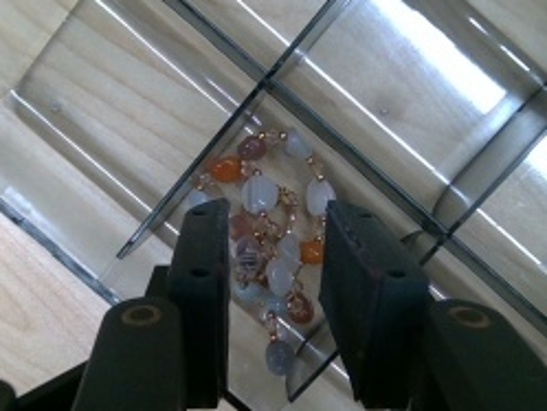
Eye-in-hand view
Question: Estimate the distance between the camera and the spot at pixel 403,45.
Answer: 139 millimetres.

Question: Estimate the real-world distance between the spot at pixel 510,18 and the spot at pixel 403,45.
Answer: 30 millimetres.

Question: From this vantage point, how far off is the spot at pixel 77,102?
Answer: 143 millimetres.

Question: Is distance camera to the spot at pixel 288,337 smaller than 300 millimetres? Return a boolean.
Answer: True

